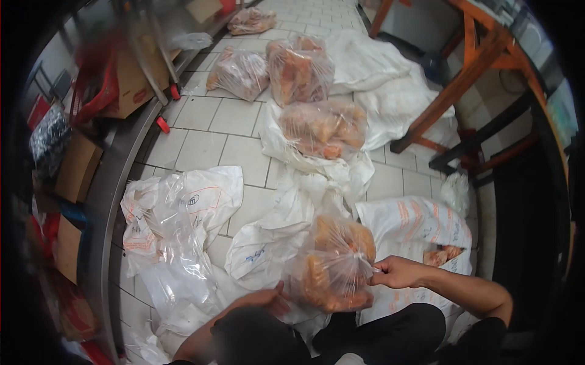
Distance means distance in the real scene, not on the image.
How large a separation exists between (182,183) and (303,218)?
469 mm

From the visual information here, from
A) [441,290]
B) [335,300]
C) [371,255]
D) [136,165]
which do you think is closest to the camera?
[441,290]

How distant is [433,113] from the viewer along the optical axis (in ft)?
1.792

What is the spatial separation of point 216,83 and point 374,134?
2.541ft

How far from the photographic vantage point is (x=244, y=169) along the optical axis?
2.342 ft

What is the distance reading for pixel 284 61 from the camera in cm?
63.3

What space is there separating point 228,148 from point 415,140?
830mm

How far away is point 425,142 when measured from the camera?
0.727 metres

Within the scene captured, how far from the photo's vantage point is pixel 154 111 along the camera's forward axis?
569mm

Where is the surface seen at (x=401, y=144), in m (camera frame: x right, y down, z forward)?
(0.495, -0.163, 0.781)

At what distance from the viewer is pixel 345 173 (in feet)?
1.885

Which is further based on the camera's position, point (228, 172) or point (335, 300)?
point (228, 172)

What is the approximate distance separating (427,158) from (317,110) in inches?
27.00

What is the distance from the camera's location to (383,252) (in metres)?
0.599

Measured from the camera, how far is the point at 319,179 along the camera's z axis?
0.589m

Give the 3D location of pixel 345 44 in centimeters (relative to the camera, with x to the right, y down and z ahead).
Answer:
(25.5, -71.0, 78.5)

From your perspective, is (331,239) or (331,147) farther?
(331,147)

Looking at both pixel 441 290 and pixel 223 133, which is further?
pixel 223 133

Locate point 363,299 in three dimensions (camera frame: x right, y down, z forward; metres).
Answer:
(0.162, 0.296, 0.366)

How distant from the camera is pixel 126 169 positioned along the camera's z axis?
0.532 meters

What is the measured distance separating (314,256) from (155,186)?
631mm

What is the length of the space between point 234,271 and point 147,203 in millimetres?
428

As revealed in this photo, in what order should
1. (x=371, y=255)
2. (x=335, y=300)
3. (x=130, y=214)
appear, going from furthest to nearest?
(x=130, y=214) > (x=371, y=255) > (x=335, y=300)
